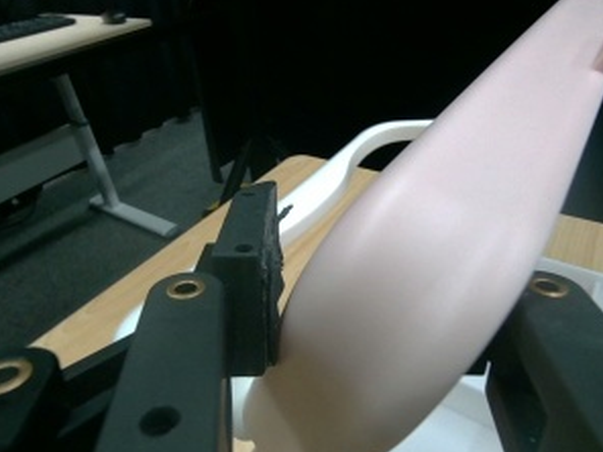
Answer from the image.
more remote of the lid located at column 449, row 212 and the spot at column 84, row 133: The spot at column 84, row 133.
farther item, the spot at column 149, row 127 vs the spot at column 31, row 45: The spot at column 149, row 127.
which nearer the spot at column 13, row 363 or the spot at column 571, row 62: The spot at column 13, row 363.
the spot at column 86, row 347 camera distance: 42 cm.
